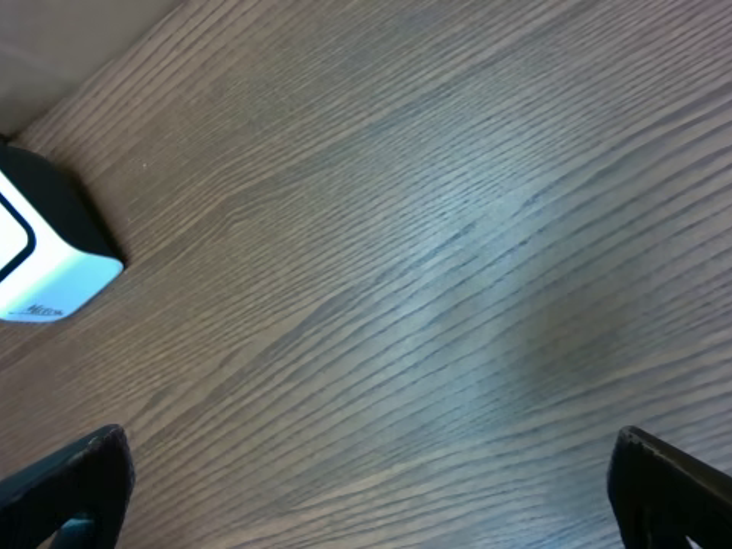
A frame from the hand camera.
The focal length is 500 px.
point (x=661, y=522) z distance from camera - 0.080 m
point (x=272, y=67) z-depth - 0.351 m
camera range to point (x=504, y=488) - 0.308 m
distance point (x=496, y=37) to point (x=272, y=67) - 0.155 m
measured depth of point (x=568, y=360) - 0.296 m
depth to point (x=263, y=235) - 0.355 m
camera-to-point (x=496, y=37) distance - 0.306 m
